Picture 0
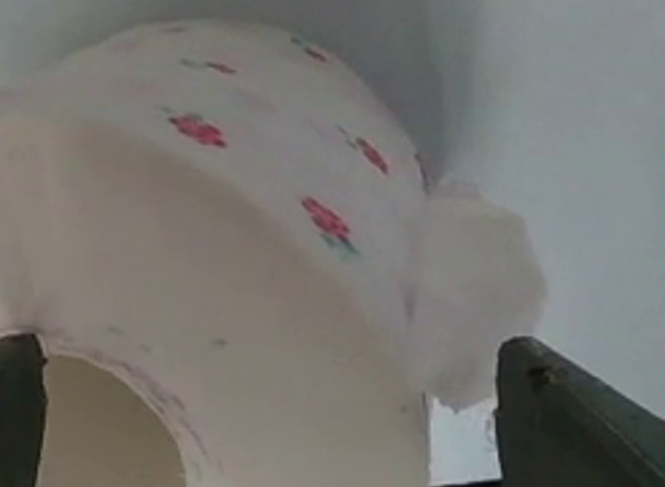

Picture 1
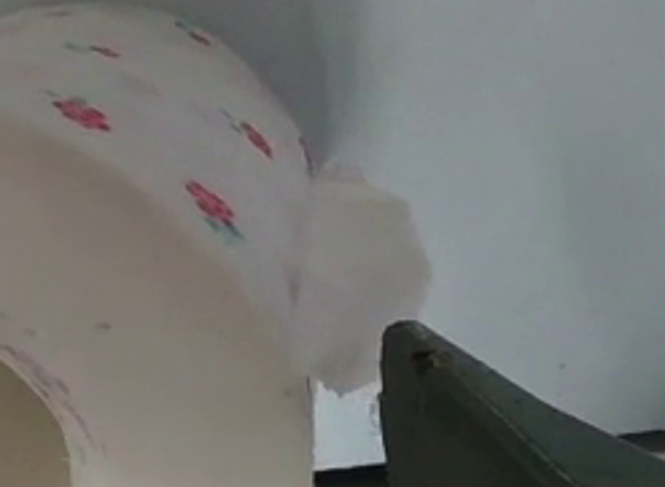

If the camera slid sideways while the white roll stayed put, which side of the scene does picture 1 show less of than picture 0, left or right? Left.
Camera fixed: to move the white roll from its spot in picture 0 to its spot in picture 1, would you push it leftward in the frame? Yes.
